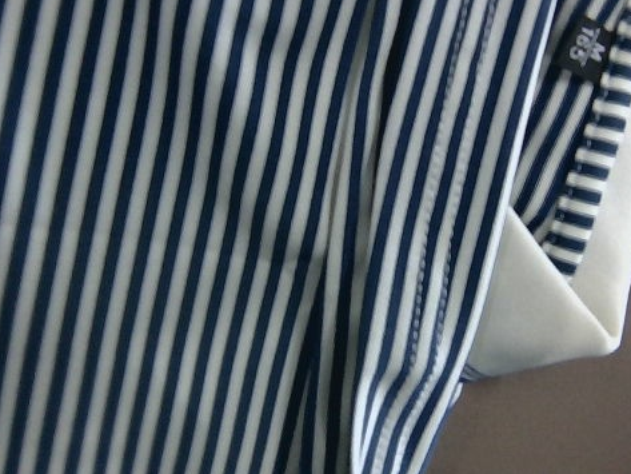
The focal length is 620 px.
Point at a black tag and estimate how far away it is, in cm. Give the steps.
Location: (583, 50)
Opposite edges: (574, 73), (598, 25)
Size in the image = √((598 − 574)² + (73 − 25)²) = 54 px
True size ≈ 1.4 cm
Distance = focal length × true size / size in the image = 620 × 1.4 / 54 = 16.1 cm
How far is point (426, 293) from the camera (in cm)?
14.8
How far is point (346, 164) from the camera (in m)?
0.144
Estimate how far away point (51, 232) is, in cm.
13.5
